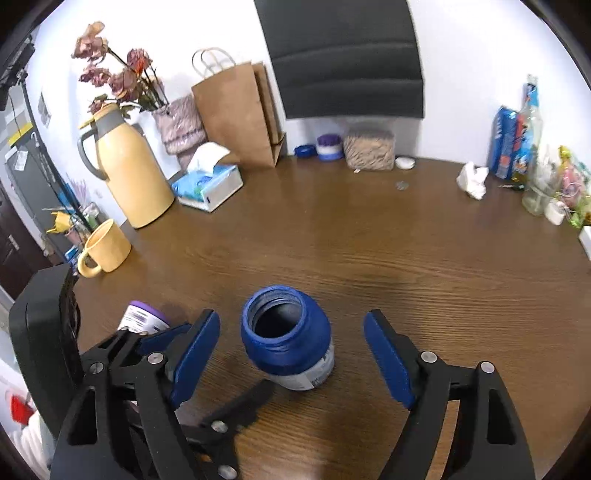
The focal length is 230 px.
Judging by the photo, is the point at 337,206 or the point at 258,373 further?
the point at 337,206

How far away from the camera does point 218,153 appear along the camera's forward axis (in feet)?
1.335

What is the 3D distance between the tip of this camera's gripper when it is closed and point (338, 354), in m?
0.101

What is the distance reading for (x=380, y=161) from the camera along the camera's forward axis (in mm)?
394

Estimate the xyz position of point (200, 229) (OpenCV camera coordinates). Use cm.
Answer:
(-17.0, -3.7, 39.4)

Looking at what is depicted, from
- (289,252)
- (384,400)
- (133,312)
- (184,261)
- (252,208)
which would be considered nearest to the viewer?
(384,400)

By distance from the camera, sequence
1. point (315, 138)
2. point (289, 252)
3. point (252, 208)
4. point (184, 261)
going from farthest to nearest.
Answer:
point (315, 138), point (252, 208), point (184, 261), point (289, 252)

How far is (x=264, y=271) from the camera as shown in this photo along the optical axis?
0.288 meters

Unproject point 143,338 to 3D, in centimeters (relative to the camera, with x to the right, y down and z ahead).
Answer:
(-12.6, 7.5, 15.1)

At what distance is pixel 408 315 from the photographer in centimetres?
20.5

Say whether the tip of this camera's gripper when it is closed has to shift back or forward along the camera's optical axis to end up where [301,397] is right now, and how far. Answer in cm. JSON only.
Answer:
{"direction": "forward", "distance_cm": 4.4}

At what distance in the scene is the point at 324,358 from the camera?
0.452ft

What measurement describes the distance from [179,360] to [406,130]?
54.1 cm

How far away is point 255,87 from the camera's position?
398 millimetres

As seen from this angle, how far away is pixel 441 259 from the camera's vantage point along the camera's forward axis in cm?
24.0

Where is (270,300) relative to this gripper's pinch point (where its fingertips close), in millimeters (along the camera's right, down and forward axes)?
(-15, -4, 17)

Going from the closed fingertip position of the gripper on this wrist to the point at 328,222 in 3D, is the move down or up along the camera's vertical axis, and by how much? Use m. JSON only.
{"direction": "up", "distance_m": 0.077}

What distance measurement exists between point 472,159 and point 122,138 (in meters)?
0.788

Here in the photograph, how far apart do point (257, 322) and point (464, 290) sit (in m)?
0.227

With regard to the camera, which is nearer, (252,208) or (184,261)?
(184,261)

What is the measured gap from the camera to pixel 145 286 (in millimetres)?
319

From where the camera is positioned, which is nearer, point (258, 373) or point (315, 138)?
point (258, 373)

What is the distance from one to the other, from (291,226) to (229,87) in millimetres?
369

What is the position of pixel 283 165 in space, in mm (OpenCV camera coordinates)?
(-20, -197, 507)

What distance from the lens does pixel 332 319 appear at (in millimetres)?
224

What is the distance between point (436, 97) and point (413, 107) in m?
0.163

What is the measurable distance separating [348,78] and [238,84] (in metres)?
0.262
